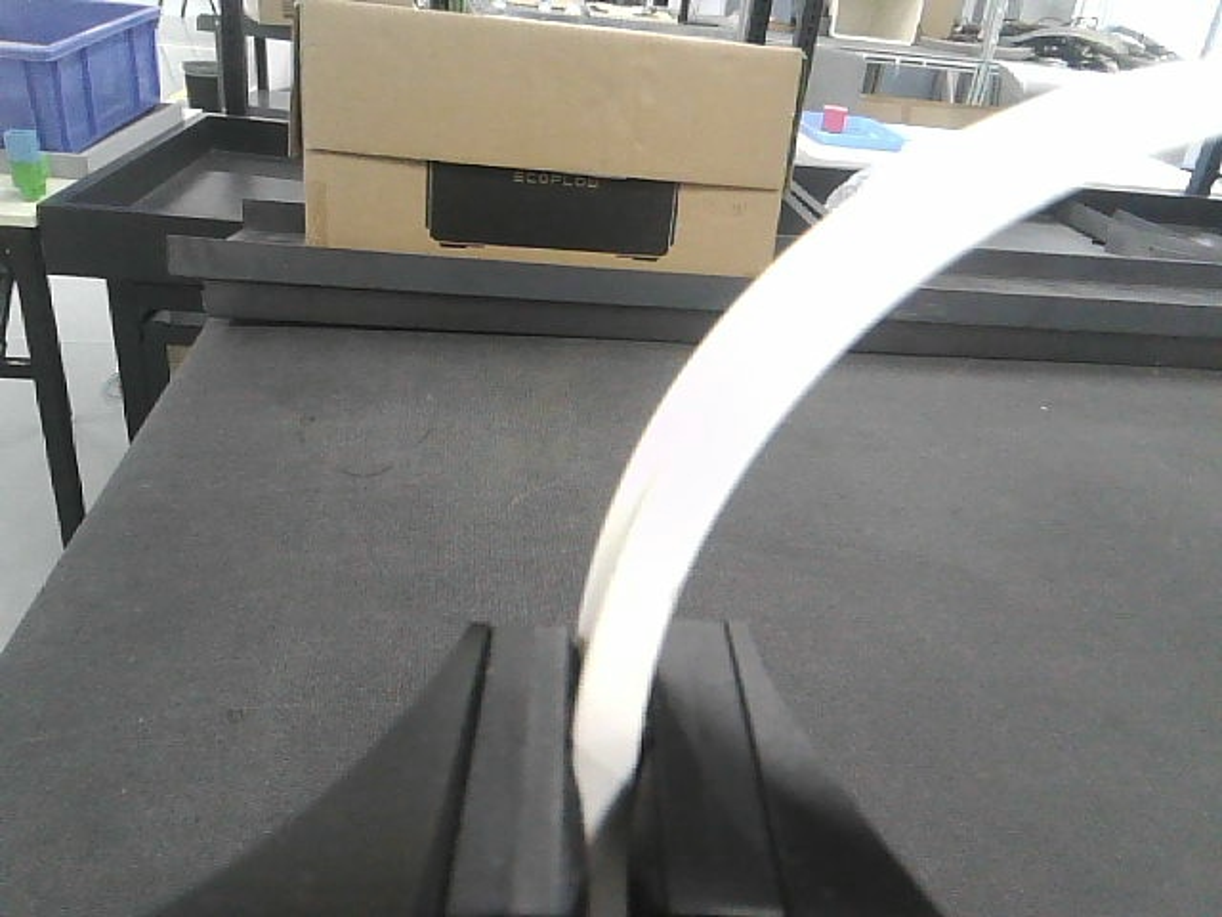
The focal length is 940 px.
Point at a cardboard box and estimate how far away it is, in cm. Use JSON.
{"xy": [545, 134], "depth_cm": 86.9}
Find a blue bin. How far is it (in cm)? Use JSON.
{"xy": [77, 67], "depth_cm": 128.7}
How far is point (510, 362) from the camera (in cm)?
87.6
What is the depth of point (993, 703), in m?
0.548
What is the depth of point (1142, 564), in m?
0.698
